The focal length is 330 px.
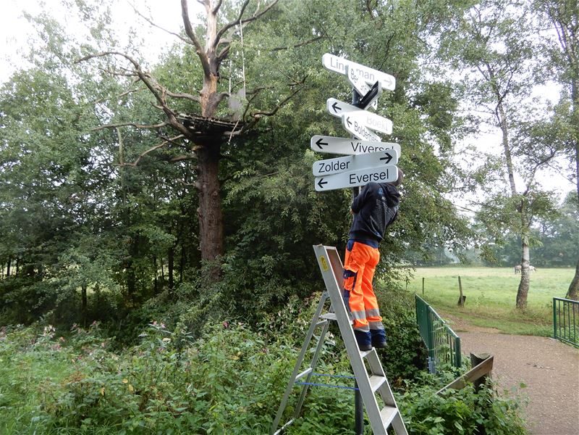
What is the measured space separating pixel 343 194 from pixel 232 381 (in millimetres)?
5106

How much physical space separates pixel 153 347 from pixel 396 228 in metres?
6.17

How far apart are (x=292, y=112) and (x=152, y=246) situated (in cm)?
685

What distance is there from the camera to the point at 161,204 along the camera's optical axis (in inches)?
457

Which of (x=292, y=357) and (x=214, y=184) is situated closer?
(x=292, y=357)

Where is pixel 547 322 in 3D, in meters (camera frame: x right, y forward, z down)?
(8.31, 10.73, 3.39)

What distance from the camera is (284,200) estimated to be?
808cm

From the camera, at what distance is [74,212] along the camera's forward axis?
35.2 ft

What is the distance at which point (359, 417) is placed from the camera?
2637 millimetres

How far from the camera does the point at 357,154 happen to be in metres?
2.68

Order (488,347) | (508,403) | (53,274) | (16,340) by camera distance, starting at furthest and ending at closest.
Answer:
(53,274) → (488,347) → (16,340) → (508,403)

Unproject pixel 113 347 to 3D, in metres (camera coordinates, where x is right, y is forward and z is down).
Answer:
(-4.94, 9.34, 3.64)

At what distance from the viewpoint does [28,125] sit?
32.5 feet

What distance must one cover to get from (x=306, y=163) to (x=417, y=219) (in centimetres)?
300

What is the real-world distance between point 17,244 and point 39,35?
259 inches

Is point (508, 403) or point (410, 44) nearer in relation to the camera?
point (508, 403)

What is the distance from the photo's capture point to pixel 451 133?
10.7 metres

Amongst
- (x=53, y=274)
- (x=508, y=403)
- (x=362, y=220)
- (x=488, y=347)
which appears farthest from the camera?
(x=53, y=274)

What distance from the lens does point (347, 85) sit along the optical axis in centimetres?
854

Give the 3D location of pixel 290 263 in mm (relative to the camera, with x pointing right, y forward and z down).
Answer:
(28, 8695, 1199)

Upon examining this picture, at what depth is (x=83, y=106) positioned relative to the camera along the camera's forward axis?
31.8 ft

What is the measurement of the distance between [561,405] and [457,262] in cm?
636

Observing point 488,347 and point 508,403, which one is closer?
point 508,403
